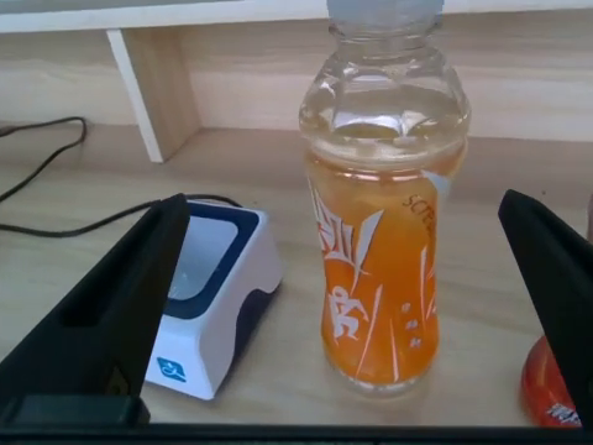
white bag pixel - Not in this picture.
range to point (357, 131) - 14 cm.
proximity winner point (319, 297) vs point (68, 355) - Point (68, 355).
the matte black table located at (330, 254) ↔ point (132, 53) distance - Can't see any matte black table.
